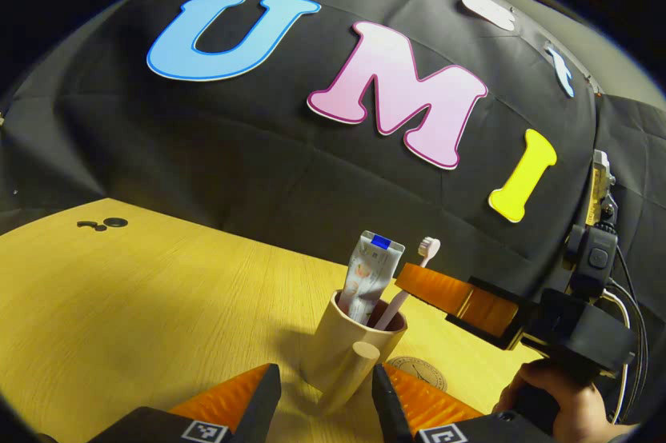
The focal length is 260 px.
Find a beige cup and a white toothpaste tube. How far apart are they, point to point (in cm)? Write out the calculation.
Beige cup: at (338, 331), depth ≈ 19.4 cm
White toothpaste tube: at (377, 253), depth ≈ 21.4 cm
Gap across the image ≈ 7.7 cm
Depth gap = 21.4 - 19.4 = 2.0 cm
Straight-line distance = √(gap across the image² + depth gap²) = √(7.7² + 2.0²) = 8.0 cm
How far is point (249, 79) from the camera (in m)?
0.337
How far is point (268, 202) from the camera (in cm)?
49.4
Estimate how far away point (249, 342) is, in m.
0.250
